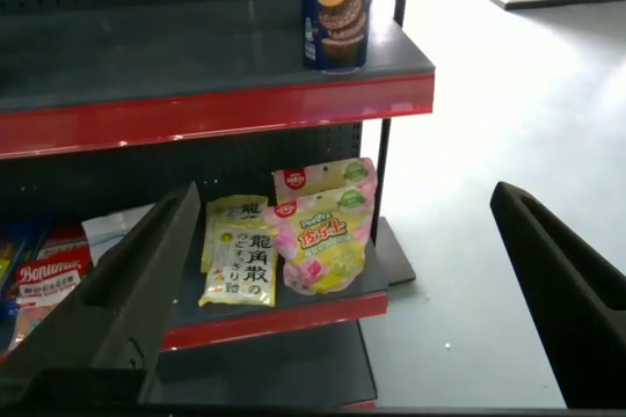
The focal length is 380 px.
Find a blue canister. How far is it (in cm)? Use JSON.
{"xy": [336, 17], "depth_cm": 35.3}
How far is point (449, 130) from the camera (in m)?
2.064
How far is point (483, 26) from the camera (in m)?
2.978
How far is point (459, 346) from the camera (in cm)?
124.5
